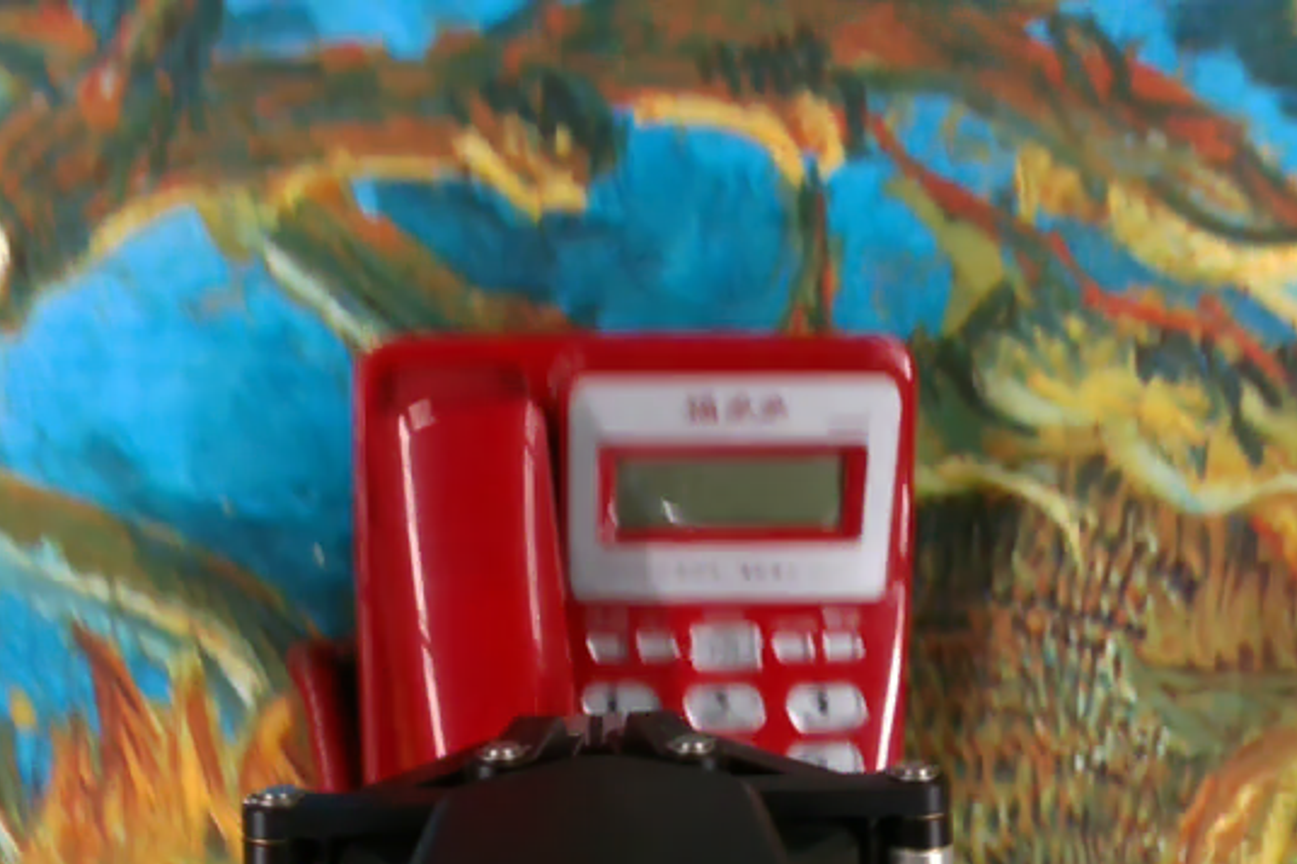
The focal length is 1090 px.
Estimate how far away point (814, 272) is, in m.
0.366
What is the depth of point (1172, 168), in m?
0.366
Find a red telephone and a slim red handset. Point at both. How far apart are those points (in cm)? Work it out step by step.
Red telephone: at (710, 448), depth ~ 30.6 cm
Slim red handset: at (463, 608), depth ~ 29.2 cm
Difference in the image plane ~ 8.0 cm
Depth difference = 30.6 - 29.2 = 1.4 cm
Total distance = sqrt(difference in the image plane**2 + depth difference**2) = sqrt(8.0**2 + 1.4**2) = 8.1 cm
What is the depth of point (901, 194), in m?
0.366
